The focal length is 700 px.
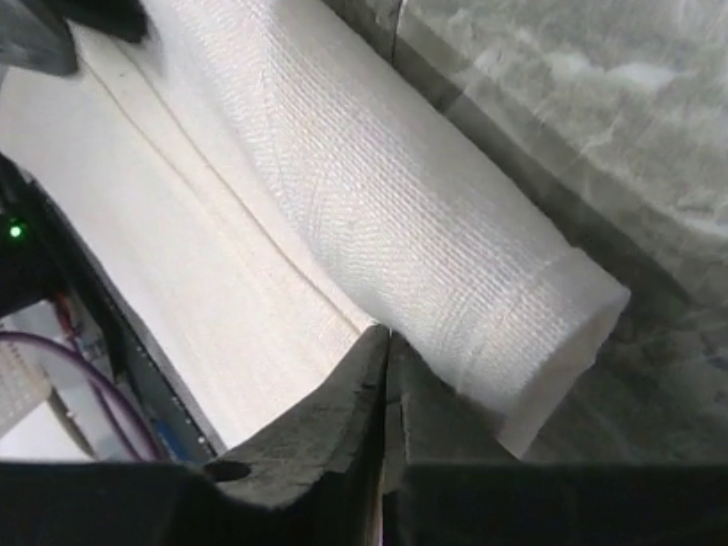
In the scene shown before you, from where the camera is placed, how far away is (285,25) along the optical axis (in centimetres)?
12.1

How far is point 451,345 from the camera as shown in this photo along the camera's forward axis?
4.15 inches

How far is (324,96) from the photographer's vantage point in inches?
4.57

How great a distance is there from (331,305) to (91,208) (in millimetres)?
177

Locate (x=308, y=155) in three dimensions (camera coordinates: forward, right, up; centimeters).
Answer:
(12.1, -0.9, 2.0)

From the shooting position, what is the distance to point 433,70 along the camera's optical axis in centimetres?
11.3

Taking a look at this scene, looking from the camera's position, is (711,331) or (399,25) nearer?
(711,331)

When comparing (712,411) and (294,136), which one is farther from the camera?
(294,136)

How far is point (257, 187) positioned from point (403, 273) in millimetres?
73

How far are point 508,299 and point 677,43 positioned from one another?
3.9cm

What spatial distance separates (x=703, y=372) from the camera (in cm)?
9.5

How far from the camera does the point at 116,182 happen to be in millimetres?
263

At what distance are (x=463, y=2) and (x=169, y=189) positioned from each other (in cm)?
14.2

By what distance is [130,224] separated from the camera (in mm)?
270

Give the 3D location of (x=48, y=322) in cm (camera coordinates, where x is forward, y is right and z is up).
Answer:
(49.3, -21.4, -3.4)

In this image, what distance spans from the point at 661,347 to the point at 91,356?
41.8 cm

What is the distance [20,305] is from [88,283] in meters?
0.057

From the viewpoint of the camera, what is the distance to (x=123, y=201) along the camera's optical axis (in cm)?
26.5

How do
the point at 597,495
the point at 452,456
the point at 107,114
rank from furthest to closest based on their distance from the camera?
the point at 107,114, the point at 452,456, the point at 597,495

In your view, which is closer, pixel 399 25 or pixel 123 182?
pixel 399 25

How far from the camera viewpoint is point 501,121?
106 millimetres

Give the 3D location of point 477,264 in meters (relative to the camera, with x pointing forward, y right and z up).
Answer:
(0.099, 0.016, 0.001)

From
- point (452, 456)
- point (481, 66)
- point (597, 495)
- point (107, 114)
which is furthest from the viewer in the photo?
point (107, 114)
